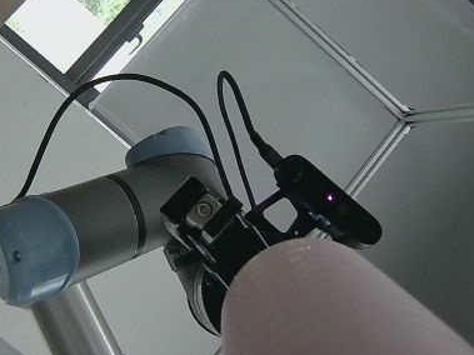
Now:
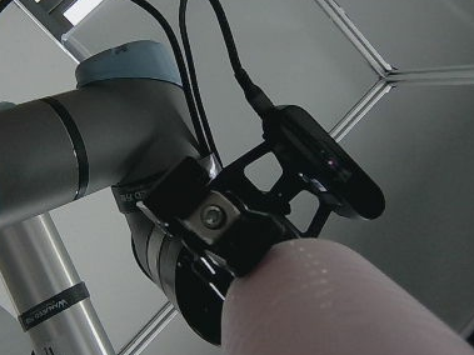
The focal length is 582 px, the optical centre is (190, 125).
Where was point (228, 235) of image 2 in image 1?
moved
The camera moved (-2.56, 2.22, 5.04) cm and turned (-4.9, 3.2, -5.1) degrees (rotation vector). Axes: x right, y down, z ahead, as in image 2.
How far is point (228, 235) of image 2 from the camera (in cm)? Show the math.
Same point in image 1: it moved, so can't triangulate
Estimated depth ≈ 21.4 cm
